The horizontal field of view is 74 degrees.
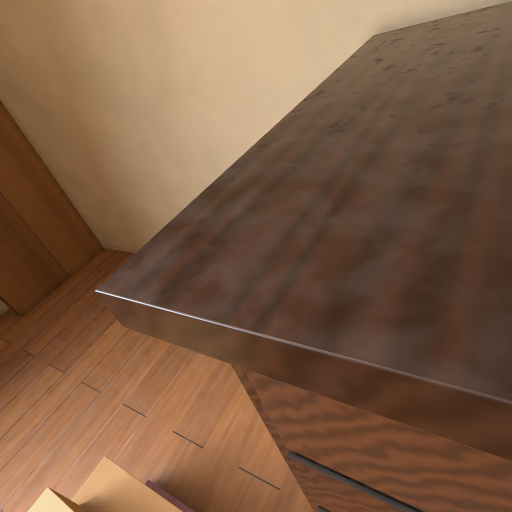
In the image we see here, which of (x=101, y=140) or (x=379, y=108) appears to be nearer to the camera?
(x=379, y=108)

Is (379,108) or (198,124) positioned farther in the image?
(198,124)

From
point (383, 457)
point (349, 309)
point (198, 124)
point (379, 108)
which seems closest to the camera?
point (349, 309)

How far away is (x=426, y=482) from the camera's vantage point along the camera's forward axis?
11.29 inches

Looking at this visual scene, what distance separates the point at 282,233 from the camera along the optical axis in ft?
0.910

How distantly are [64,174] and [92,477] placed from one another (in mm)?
1698

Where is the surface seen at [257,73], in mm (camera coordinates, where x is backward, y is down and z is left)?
(-1046, -559, -5)

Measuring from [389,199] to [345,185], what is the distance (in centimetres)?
4.9

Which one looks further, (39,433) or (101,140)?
(101,140)

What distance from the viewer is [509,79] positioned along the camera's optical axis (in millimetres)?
386

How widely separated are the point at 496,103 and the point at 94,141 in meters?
1.723

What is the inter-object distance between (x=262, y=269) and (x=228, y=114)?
3.528 feet

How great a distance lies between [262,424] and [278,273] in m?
1.006

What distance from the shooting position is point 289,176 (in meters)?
0.356

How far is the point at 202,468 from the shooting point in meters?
1.044

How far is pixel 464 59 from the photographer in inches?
19.19

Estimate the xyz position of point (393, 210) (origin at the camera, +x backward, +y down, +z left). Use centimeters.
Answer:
(-25.8, -3.4, -10.4)

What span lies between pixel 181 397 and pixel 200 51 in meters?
1.193

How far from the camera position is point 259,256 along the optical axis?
0.860 ft

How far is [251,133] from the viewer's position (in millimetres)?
1198

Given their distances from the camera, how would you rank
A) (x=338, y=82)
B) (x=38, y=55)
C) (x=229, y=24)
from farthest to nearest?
(x=38, y=55), (x=229, y=24), (x=338, y=82)

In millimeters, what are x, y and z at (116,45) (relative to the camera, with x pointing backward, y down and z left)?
(-1234, -760, 503)

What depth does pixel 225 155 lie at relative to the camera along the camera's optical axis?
1.321 meters
